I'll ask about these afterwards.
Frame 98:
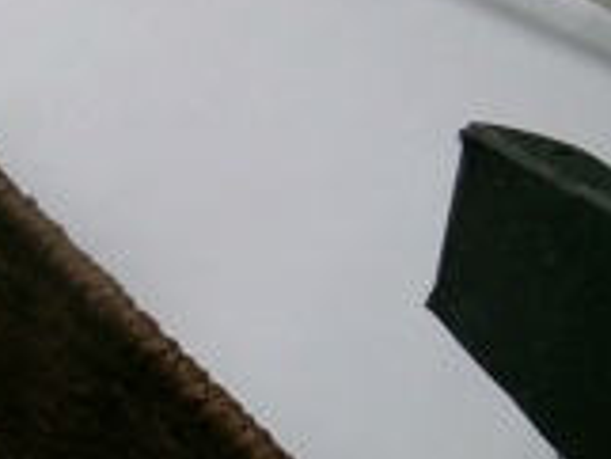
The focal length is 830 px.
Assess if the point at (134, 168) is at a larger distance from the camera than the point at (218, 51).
No.
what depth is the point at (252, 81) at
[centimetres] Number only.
34.6
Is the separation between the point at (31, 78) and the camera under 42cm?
Yes.
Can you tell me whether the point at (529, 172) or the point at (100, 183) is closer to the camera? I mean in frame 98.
point at (529, 172)
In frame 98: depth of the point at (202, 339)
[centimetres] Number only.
27.1
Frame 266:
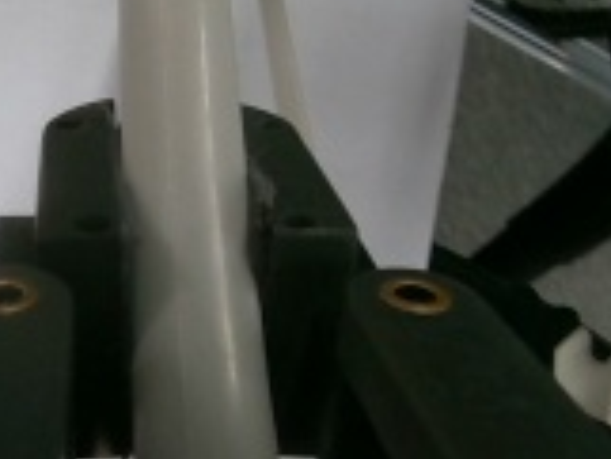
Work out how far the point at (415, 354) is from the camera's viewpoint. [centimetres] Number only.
7.7
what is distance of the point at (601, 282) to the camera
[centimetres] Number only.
122.8
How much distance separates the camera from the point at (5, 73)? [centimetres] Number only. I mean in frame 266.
34.6
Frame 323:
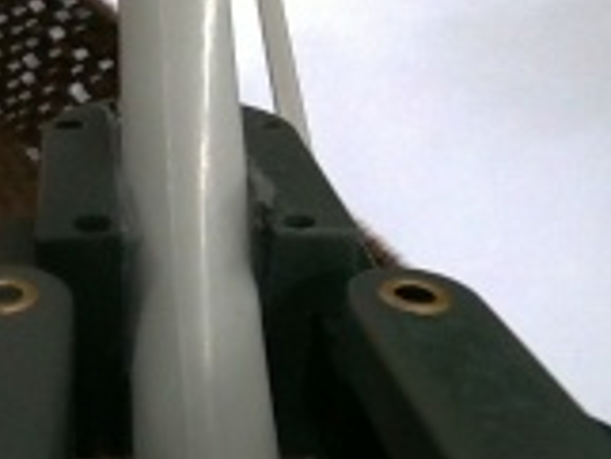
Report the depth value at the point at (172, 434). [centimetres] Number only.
8.4
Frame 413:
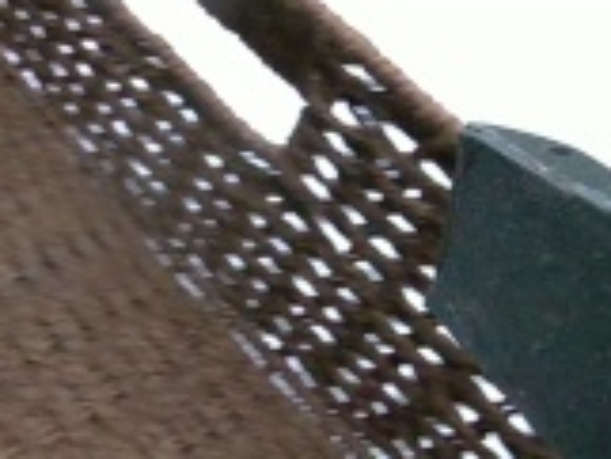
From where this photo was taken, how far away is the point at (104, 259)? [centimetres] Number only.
28.3
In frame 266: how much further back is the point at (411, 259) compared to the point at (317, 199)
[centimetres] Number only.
32.3
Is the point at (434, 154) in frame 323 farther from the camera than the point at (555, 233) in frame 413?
Yes.
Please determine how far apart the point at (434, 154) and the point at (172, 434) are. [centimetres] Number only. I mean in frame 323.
42.3
